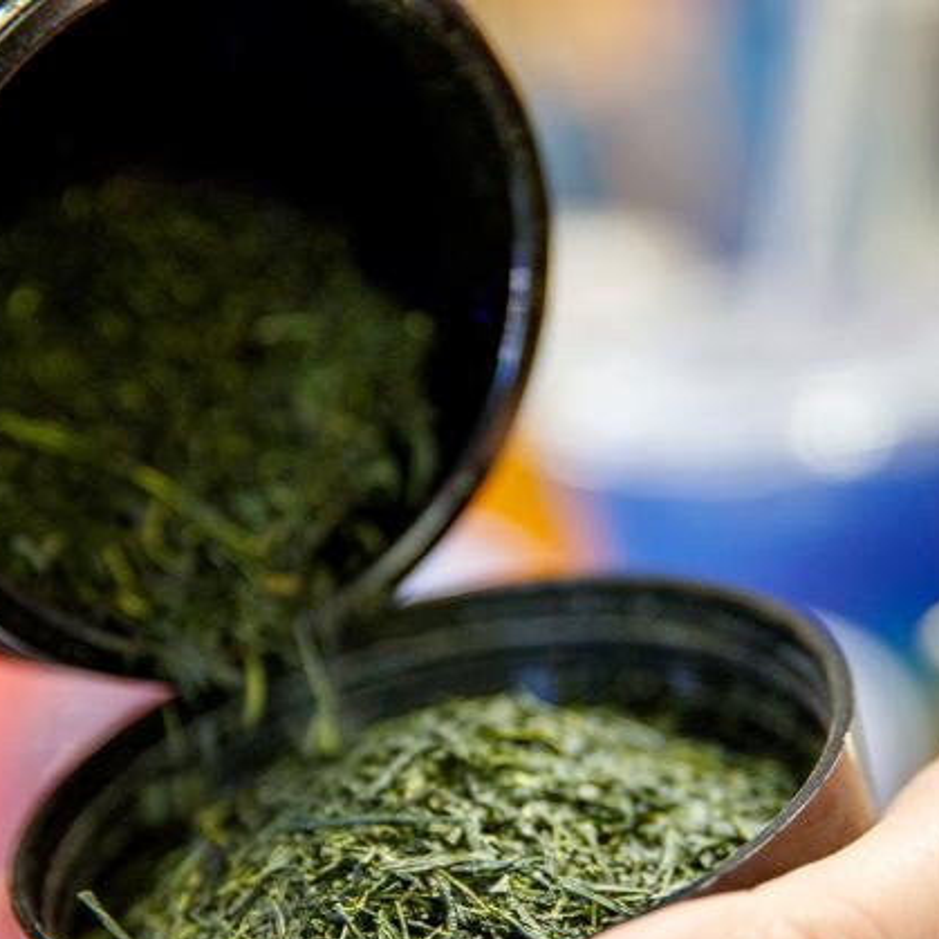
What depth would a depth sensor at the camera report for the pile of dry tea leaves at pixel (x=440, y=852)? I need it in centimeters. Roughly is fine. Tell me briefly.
Roughly 30 centimetres.
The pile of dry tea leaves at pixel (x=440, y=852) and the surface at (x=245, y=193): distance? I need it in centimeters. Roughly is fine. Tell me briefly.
Looks like 9 centimetres.
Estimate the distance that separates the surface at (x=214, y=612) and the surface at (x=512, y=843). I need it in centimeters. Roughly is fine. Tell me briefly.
Approximately 5 centimetres.
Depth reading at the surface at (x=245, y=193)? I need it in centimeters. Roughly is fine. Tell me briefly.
34 centimetres, roughly.
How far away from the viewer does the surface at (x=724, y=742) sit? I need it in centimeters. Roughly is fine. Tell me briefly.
Somewhere near 33 centimetres.
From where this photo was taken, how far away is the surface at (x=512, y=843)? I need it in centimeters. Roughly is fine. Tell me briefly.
About 30 centimetres from the camera.
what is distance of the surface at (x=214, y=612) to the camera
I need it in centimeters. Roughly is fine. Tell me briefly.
I'd estimate 33 centimetres.
